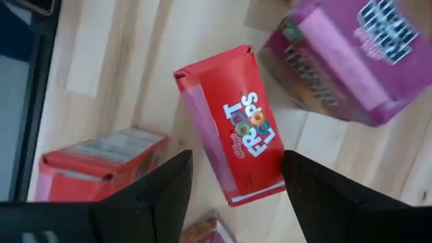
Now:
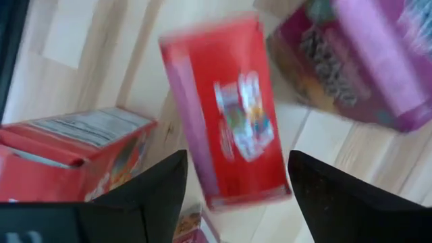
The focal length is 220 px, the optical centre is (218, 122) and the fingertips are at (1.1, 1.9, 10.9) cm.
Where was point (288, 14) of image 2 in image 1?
[273, 31]
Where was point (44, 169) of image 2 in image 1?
[83, 183]
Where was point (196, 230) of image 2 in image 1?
[212, 232]
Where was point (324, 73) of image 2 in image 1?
[308, 82]
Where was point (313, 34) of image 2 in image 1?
[292, 51]
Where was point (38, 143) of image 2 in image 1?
[77, 163]
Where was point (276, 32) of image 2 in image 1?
[266, 47]
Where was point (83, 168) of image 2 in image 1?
[112, 180]
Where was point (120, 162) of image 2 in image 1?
[140, 174]
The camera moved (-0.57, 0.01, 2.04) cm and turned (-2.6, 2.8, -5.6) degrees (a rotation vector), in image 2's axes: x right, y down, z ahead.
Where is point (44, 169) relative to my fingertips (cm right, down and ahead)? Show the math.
In image 1: (83, 183)
Lens distortion: small
With the camera's turn undone = (83, 183) rotated by (2.6, -2.8, 5.6) degrees = (64, 160)
Shift in x = 64 - 44 = 20 px
Pixels from centre = 64 - 218 = -154 px
Depth = (focal length × move right - pixels from centre × move ahead) / shift = (220 × (-0.57) - (-154) × 2.04) / 20 = (-125.4 - (-314.16)) / 20 = 188.76 / 20 = 9.4 cm
Right of the camera = (x - centre x) × depth / focal length = (44 - 218) × 9.4 / 220 = -7.4 cm
Down from the camera = (y - centre y) × depth / focal length = (169 - 122) × 9.4 / 220 = 2.0 cm
From the fingertips = (right, down, depth) - fingertips = (-7.4, 2.0, 9.4) - (1.1, 1.9, 10.9) = (-8.5, 0.1, -1.5) cm
Would the fingertips close on that exact spot? no
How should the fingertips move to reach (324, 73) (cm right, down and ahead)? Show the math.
In image 1: (308, 82)
Lens distortion: small
With the camera's turn undone = (308, 82) rotated by (2.6, -2.8, 5.6) degrees = (300, 81)
Shift in x = 300 - 324 = -24 px
Pixels from centre = 300 - 218 = 82 px
Depth = (focal length × move right - pixels from centre × move ahead) / shift = (220 × (-0.57) - 82 × 2.04) / (-24) = (-125.4 - 167.28) / (-24) = -292.68 / (-24) = 12.2 cm
Right of the camera = (x - centre x) × depth / focal length = (324 - 218) × 12.2 / 220 = 5.9 cm
Down from the camera = (y - centre y) × depth / focal length = (73 - 122) × 12.2 / 220 = -2.7 cm
From the fingertips = (right, down, depth) - fingertips = (5.9, -2.7, 12.2) - (1.1, 1.9, 10.9) = (4.8, -4.6, 1.3) cm
Would the fingertips close on that exact spot? no
